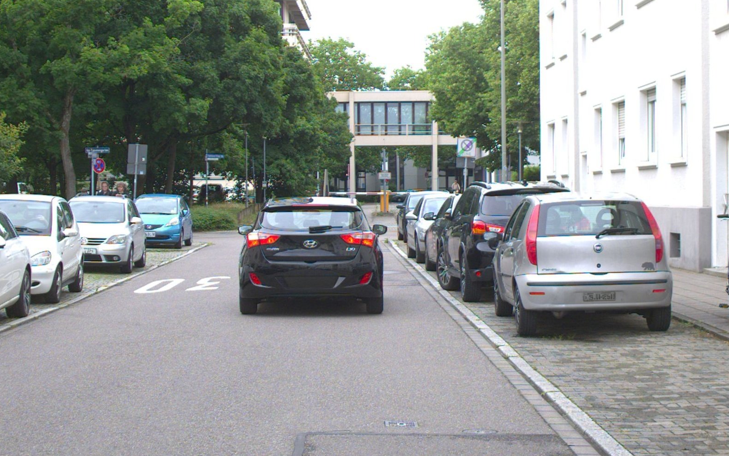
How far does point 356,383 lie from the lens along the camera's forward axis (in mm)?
12882

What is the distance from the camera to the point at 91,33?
61.3 meters

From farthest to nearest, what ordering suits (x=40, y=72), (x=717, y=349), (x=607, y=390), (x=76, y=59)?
1. (x=76, y=59)
2. (x=40, y=72)
3. (x=717, y=349)
4. (x=607, y=390)

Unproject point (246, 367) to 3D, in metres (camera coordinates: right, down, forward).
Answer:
(-1.03, 1.21, 13.85)

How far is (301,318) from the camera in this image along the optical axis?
19.4 metres

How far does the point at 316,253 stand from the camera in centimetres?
1866

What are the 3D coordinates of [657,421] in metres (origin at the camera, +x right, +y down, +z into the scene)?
(1.99, 1.30, 10.79)

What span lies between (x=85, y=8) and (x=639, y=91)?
111 ft

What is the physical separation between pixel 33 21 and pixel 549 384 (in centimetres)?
5035

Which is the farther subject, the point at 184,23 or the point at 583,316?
the point at 184,23

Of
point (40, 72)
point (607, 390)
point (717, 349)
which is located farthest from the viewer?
point (40, 72)

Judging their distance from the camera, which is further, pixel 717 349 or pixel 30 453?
pixel 717 349

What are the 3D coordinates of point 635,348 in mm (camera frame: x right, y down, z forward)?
(2636, 1167, 15472)

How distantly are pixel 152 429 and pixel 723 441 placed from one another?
3.64 meters

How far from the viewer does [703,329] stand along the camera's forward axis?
16.9 m

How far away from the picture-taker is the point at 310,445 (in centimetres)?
979

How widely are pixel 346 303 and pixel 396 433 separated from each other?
9026mm

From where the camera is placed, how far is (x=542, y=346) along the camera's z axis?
1571 cm

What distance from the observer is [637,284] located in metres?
16.1

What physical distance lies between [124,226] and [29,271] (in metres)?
12.4

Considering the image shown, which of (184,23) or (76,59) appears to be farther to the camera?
(76,59)

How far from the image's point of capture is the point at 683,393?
12007 millimetres

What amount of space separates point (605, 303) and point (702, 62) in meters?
11.2
